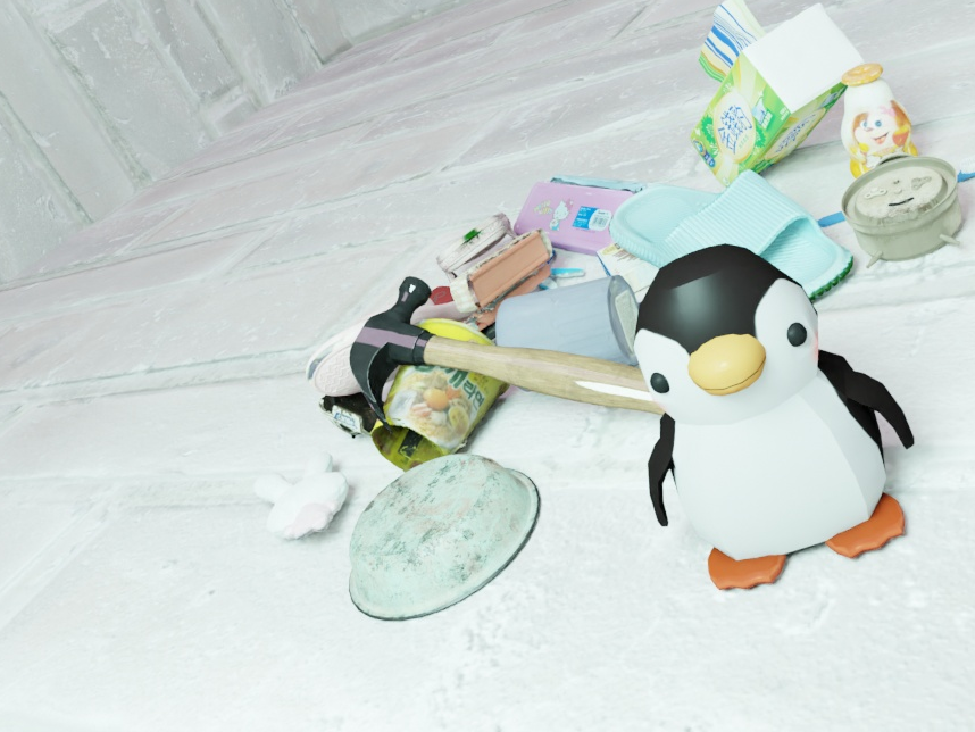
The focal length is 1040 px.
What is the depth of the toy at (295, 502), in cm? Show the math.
Opposite edges: (267, 518), (349, 488)
Actual span ≈ 7.4 cm
Span in pixels = √((349 - 267)² + (518 - 488)²) = 87 px
Distance from the camera = focal length × actual span / span in pixels = 1040 × 7.4 / 87 = 88.5 cm
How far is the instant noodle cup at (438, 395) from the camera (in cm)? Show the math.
Opposite edges: (477, 329), (401, 468)
Actual span ≈ 13.4 cm
Span in pixels = √((477 - 401)² + (468 - 329)²) = 158 px
Distance from the camera = focal length × actual span / span in pixels = 1040 × 13.4 / 158 = 88.2 cm
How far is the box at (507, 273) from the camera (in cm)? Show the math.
Opposite edges: (457, 310), (552, 248)
Actual span ≈ 11.0 cm
Span in pixels = √((552 - 457)² + (310 - 248)²) = 113 px
Distance from the camera = focal length × actual span / span in pixels = 1040 × 11.0 / 113 = 101.2 cm
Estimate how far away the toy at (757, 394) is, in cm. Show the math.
Opposite edges: (742, 248), (742, 589)
Actual span ≈ 20.1 cm
Span in pixels = 589 - 248 = 341 px
Distance from the camera = focal length × actual span / span in pixels = 1040 × 20.1 / 341 = 61.3 cm
